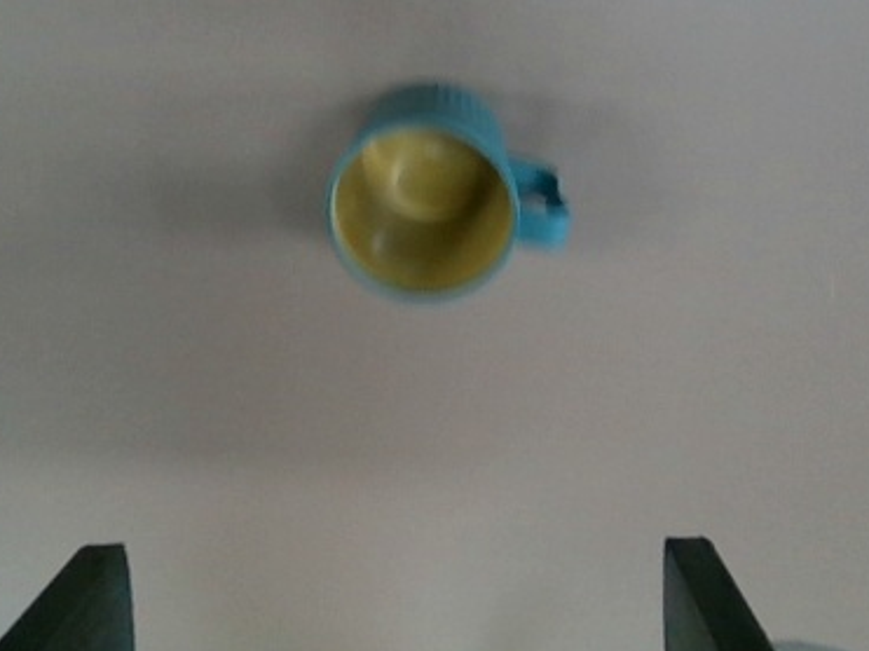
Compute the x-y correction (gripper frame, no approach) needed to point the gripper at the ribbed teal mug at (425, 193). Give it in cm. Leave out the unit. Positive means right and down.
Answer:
(-0.3, -4.0)
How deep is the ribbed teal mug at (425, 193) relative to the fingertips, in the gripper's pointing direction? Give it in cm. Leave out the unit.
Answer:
31.9
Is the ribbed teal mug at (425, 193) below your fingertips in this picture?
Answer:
Nope
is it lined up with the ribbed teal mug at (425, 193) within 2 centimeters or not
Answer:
Nope
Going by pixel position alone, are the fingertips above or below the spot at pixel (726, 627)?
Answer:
Above
